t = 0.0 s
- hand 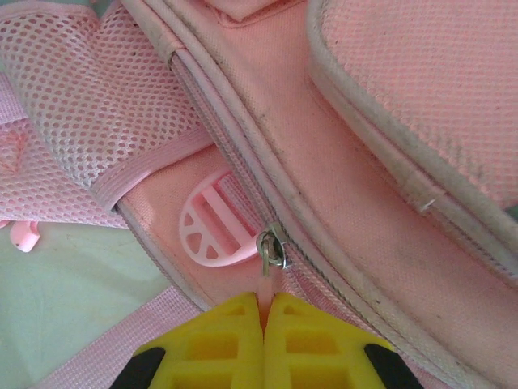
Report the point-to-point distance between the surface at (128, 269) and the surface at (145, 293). About 0.6 inches.
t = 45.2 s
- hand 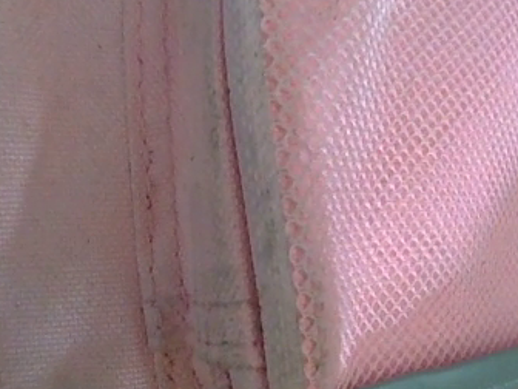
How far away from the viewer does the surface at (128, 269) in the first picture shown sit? About 6.1 inches.
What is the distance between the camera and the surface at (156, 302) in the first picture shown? About 6.0 inches.
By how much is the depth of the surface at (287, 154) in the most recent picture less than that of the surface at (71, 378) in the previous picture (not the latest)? 2.5 inches.
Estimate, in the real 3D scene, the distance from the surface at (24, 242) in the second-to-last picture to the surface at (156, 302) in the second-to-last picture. About 2.7 inches.
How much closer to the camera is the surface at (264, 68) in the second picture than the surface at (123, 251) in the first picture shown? 3.0 inches.
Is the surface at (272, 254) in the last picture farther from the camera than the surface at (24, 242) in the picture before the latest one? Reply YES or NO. NO.
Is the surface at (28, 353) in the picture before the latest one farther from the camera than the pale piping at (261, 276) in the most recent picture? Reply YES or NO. YES.
